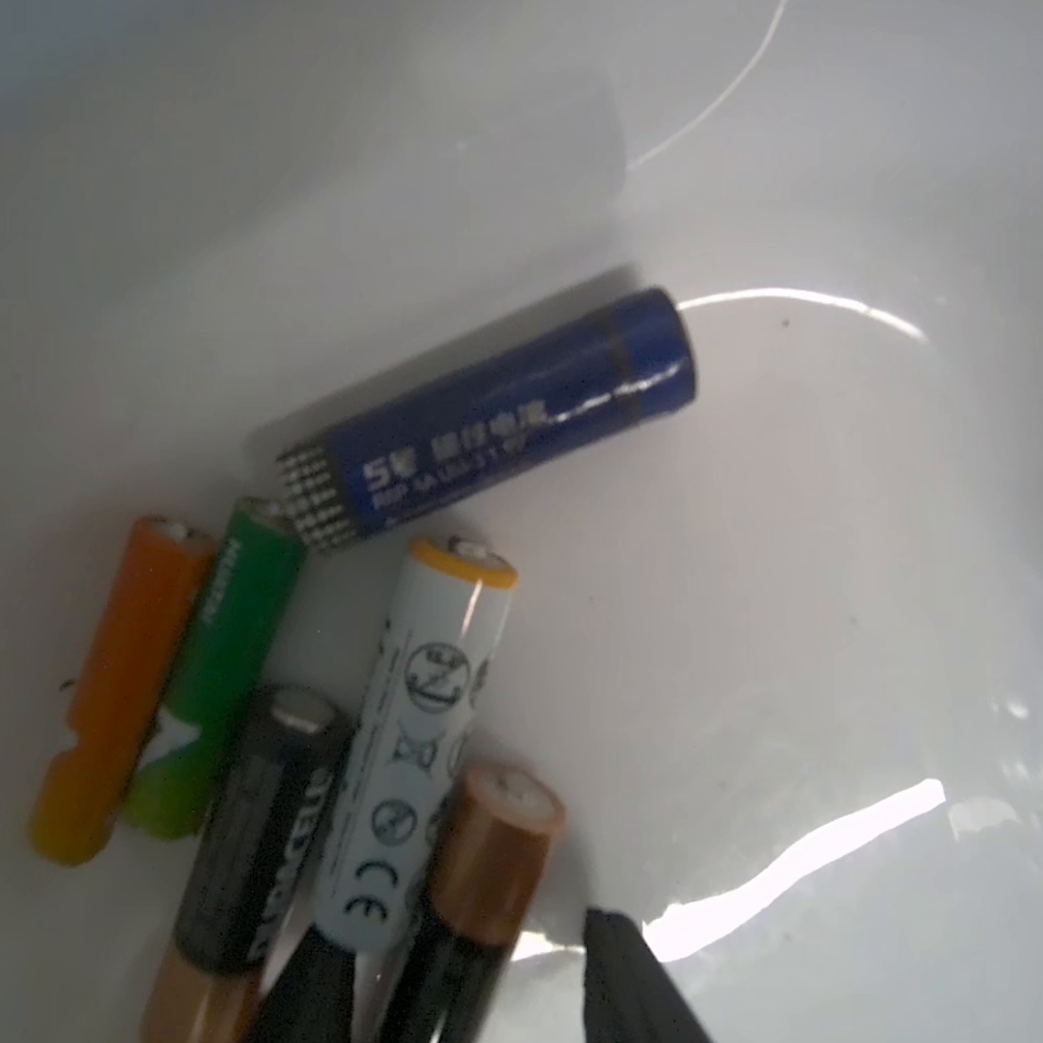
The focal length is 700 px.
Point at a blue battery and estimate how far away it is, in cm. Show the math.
Location: (497, 415)
Opposite edges: (286, 509), (689, 336)
Apparent span = √((689 - 286)² + (509 - 336)²) = 439 px
Real span ≈ 5.0 cm
Depth = focal length · real span / apparent span = 700 · 5.0 / 439 = 8.0 cm
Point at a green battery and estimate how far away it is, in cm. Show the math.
Location: (227, 664)
Opposite edges: (152, 835), (277, 514)
Apparent span = √((277 - 152)² + (835 - 514)²) = 344 px
Real span ≈ 4.3 cm
Depth = focal length · real span / apparent span = 700 · 4.3 / 344 = 8.8 cm
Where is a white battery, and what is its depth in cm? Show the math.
Location: (421, 730)
Opposite edges: (350, 951), (469, 540)
Apparent span = √((469 - 350)² + (951 - 540)²) = 428 px
Real span ≈ 4.9 cm
Depth = focal length · real span / apparent span = 700 · 4.9 / 428 = 8.0 cm
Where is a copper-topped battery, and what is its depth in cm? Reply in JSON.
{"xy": [482, 867], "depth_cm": 8.4}
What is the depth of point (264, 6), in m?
0.078
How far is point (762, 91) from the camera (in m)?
0.076
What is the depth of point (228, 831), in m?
0.086
